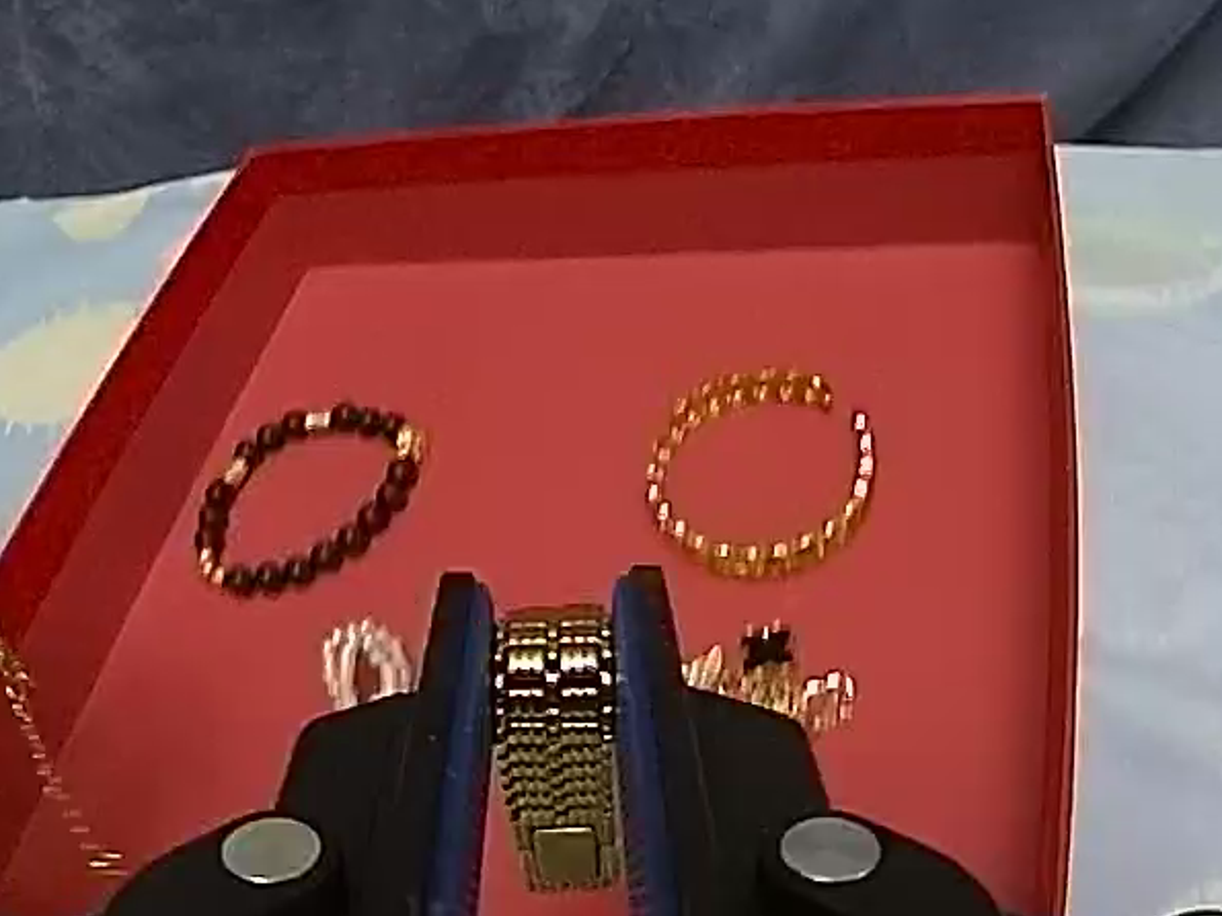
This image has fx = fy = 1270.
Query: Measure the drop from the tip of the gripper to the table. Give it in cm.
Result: 13.3 centimetres
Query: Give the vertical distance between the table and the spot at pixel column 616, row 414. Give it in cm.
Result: 0.0 centimetres
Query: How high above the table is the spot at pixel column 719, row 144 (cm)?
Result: 3.7 centimetres
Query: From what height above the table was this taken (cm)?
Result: 24.3 centimetres
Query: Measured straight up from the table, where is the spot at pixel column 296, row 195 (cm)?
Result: 2.7 centimetres
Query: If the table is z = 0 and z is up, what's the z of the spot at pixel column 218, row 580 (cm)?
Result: 0.0 centimetres
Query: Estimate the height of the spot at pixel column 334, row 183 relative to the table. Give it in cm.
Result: 3.0 centimetres
